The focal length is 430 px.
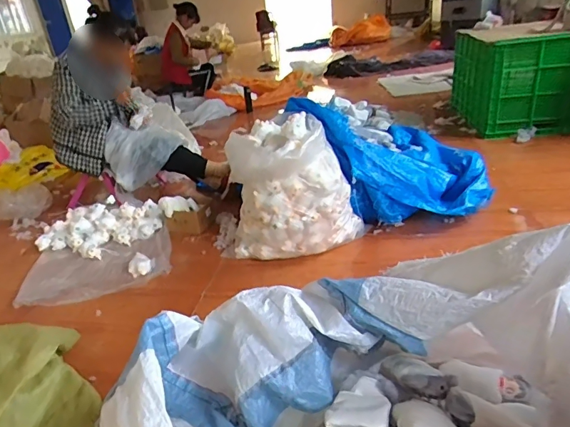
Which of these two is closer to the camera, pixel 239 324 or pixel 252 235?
pixel 239 324

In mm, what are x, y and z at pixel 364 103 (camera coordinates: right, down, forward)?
(521, -722, 2861)

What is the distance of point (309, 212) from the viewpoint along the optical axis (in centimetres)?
142.9

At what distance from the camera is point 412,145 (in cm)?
213.2

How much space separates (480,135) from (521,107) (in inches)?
9.40

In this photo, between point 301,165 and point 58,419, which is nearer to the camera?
point 58,419

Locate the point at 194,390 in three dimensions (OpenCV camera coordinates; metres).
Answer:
(-0.207, 0.405, 0.953)

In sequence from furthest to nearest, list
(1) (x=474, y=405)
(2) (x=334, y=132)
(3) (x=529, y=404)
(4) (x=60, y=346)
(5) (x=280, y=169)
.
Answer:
(2) (x=334, y=132), (5) (x=280, y=169), (4) (x=60, y=346), (3) (x=529, y=404), (1) (x=474, y=405)

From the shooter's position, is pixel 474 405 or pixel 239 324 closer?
pixel 474 405

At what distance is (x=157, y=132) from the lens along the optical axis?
1955 mm

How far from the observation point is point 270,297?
33.94 inches

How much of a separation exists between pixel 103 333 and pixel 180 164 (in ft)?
3.220

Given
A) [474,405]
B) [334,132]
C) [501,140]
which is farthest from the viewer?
[501,140]

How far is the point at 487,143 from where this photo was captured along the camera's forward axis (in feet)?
7.748

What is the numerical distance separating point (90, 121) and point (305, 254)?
114.5cm

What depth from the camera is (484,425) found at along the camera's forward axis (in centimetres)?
74.0

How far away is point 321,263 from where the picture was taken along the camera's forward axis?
150.8 centimetres

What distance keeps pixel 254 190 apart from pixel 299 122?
0.912 feet

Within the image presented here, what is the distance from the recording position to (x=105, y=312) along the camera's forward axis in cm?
135.3

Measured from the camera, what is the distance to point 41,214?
2.138 metres

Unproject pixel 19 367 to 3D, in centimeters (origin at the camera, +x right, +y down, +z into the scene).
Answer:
(-65.4, 37.9, 101.2)

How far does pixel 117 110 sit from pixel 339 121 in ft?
3.342

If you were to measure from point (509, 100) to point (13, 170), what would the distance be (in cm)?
287.8
